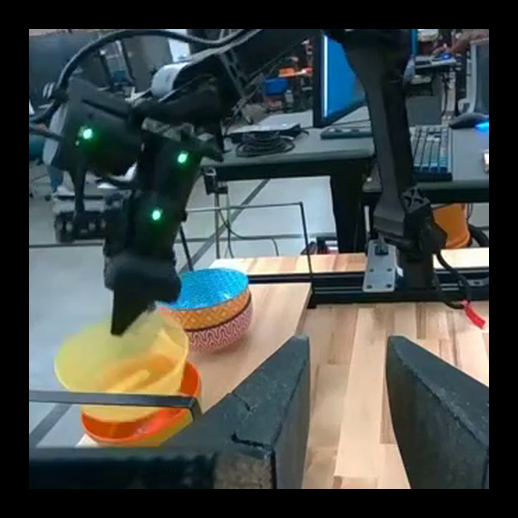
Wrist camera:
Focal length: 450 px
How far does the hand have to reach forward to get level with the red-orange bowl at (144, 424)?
24.5 centimeters

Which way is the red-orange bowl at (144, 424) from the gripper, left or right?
left

